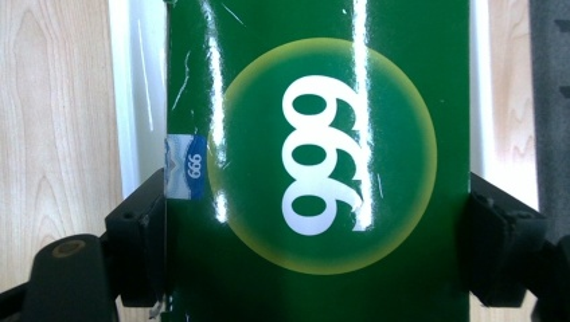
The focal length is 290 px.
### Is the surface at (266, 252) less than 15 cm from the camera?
yes

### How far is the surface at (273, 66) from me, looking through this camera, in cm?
Approximately 7.3 cm.

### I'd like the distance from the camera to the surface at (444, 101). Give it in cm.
Estimated at 7.4 cm.

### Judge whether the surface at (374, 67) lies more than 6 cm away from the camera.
yes

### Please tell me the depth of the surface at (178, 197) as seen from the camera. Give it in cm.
7.4 cm, roughly.

